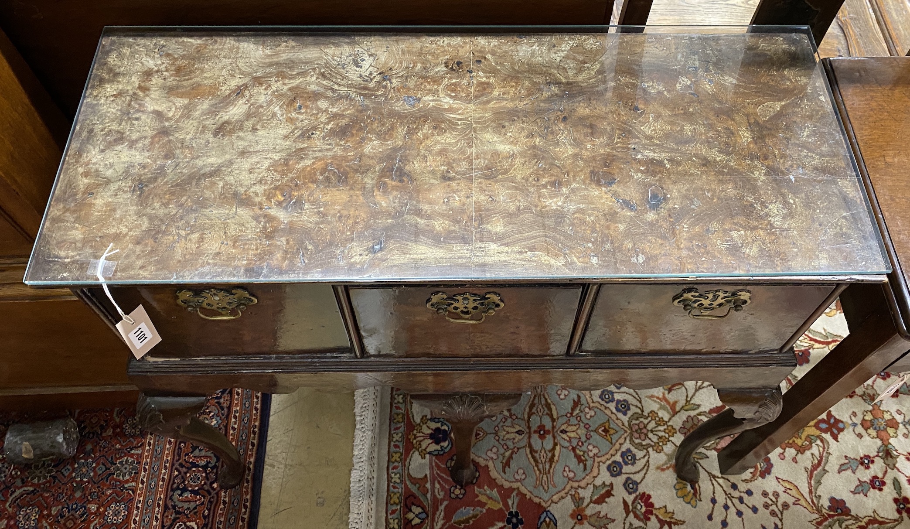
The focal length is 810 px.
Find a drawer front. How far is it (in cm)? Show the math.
Location: (694, 324)
Endpoints: (589, 324), (816, 308)
Size in pixels = √((816 - 589)² + (324 - 308)²) = 228 px
Real size ≈ 24.9 cm
Depth = focal length × real size / size in pixels = 810 × 24.9 / 228 = 88.5 cm
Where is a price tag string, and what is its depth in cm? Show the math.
Location: (106, 284)
Endpoints: (102, 255), (130, 324)
Size in pixels = √((130 - 102)² + (324 - 255)²) = 74 px
Real size ≈ 7.4 cm
Depth = focal length × real size / size in pixels = 810 × 7.4 / 74 = 81.0 cm
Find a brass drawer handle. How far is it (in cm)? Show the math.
Location: (216, 302)
Endpoints: (176, 301), (255, 303)
Size in pixels = √((255 - 176)² + (303 - 301)²) = 79 px
Real size ≈ 8.2 cm
Depth = focal length × real size / size in pixels = 810 × 8.2 / 79 = 84.1 cm
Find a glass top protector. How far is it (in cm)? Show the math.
Location: (458, 160)
Endpoints: (64, 160), (847, 154)
Size in pixels = √((847 - 64)² + (160 - 154)²) = 783 px
Real size ≈ 85.0 cm
Depth = focal length × real size / size in pixels = 810 × 85.0 / 783 = 87.9 cm
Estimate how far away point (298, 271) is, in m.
0.80
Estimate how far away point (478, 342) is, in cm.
92.3
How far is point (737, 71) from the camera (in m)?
0.95
